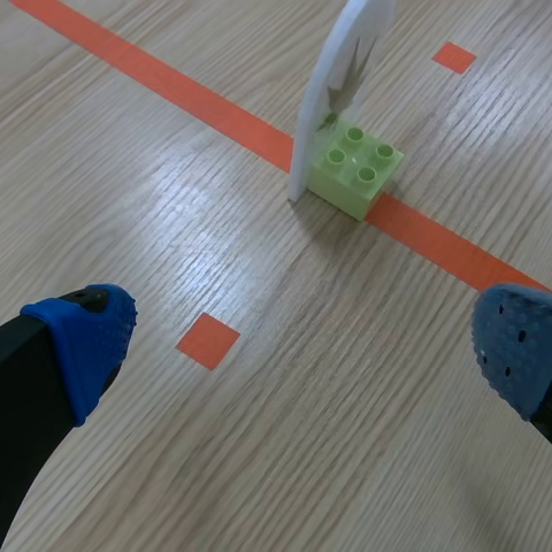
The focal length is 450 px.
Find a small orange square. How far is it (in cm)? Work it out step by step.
Pixel: (209, 338)
Opposite edges: (195, 360), (220, 322)
Apparent size = √((220 - 195)² + (360 - 322)²) = 45 px
Real size ≈ 1.9 cm
Depth = focal length × real size / apparent size = 450 × 1.9 / 45 = 19.0 cm
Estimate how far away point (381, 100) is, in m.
0.243
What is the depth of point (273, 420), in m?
0.180
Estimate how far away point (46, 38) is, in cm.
27.0
